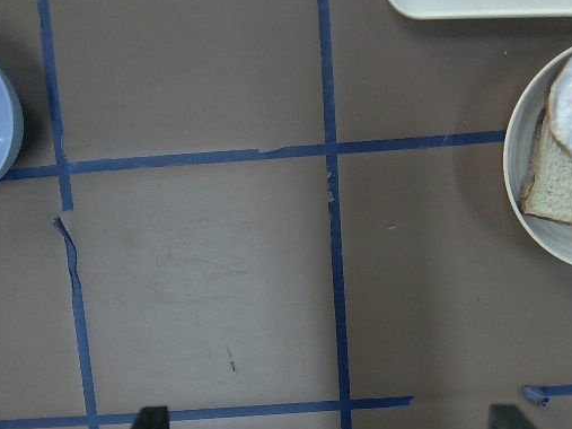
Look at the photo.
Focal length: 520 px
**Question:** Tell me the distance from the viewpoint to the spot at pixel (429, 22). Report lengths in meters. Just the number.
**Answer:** 0.452

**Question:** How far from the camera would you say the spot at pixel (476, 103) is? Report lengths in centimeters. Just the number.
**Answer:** 45.9

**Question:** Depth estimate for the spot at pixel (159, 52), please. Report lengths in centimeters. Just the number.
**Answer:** 45.7

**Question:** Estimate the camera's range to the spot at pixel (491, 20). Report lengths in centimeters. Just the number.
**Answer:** 45.2

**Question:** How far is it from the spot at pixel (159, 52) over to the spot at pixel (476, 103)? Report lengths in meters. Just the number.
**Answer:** 0.278

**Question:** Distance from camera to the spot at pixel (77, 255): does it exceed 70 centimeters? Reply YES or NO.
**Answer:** NO

